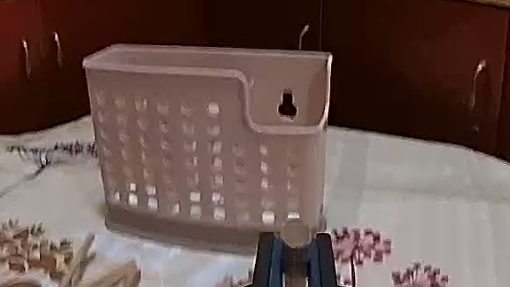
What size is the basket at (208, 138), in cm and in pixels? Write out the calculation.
Real size ≈ 15.9 cm
Opposite edges: (199, 247), (208, 47)
Apparent size = √((208 - 199)² + (247 - 47)²) = 200 px
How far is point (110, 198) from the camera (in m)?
0.43
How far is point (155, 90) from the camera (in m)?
0.38
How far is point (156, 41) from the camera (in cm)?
113.9
